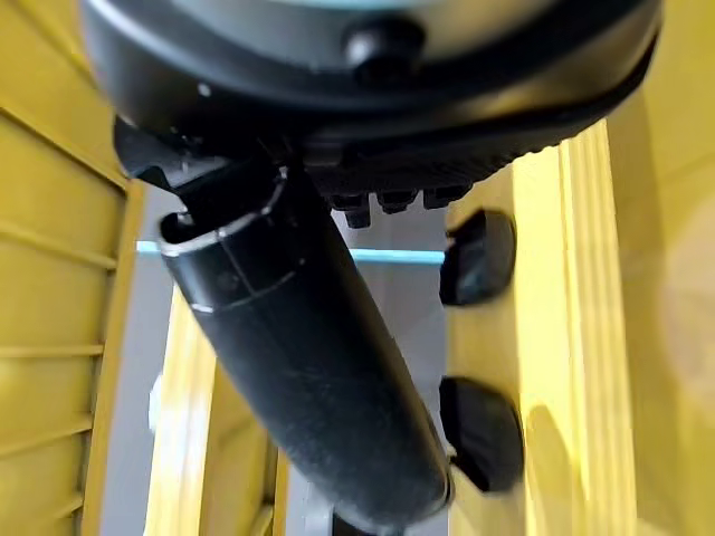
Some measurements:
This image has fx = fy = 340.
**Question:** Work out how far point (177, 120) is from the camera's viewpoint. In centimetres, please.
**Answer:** 5.7cm.

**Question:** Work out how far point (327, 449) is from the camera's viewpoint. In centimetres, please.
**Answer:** 8.2cm.

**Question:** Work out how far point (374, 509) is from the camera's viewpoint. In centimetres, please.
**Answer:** 9.3cm.

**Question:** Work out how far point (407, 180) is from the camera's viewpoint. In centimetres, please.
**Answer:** 7.9cm.

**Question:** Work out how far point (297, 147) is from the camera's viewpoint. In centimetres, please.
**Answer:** 6.3cm.

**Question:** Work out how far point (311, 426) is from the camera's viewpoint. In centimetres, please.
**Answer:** 7.9cm.

